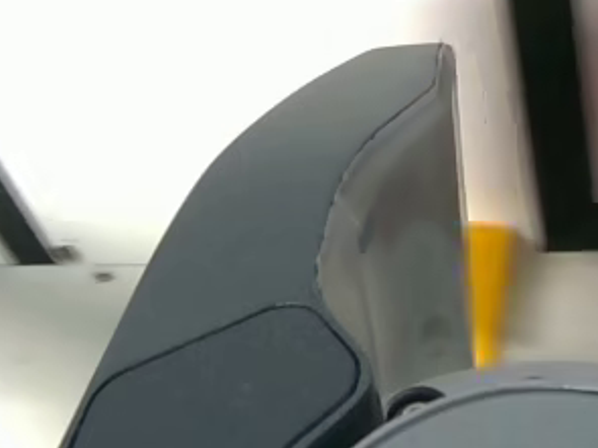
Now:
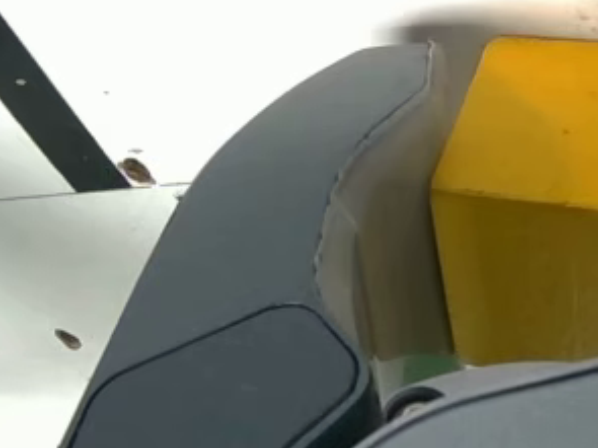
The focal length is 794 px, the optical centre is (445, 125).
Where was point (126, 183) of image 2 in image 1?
[61, 261]
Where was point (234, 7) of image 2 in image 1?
[162, 161]
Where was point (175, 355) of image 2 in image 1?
on the gripper
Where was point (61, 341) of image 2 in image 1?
out of view
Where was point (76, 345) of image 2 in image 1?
out of view
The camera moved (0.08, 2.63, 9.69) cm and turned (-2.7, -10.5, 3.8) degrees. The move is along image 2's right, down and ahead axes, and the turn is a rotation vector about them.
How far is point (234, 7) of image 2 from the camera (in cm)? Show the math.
In image 1: (162, 161)
Lens distortion: small
Corrected for the turn = (162, 161) rotated by (2.7, 10.5, -3.8) degrees = (319, 136)
Disparity in y = 136 - 7 = 129 px
Pixels from centre = 136 - 125 = 11 px
Depth = (focal length * move down - pixels from centre * move ahead) / disparity = (794 * 2.63 - 11 * 9.69) / 129 = (2088.22 - 106.59) / 129 = 1981.63 / 129 = 15.4 cm
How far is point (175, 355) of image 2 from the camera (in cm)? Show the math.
In image 1: it moves with the camera, so can't triangulate
Depth by eye: about 7.3 cm
